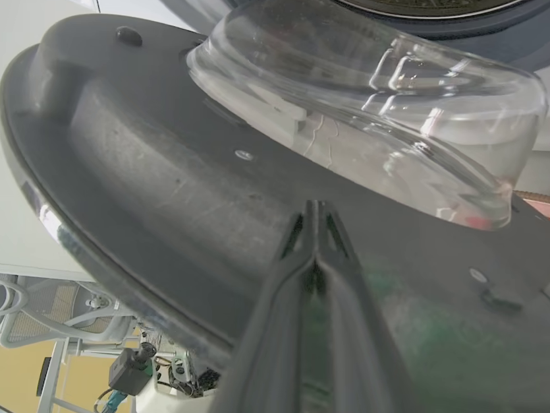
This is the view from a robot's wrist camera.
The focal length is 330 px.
1. What is the distance between the camera and point [477, 37]? Report lengths in centimeters.
33.6
2. What distance is point [497, 53] from the camera at? Report lengths in centimeters.
30.5
3. Would you say point [529, 49] sits under 40 cm away from the camera?
yes
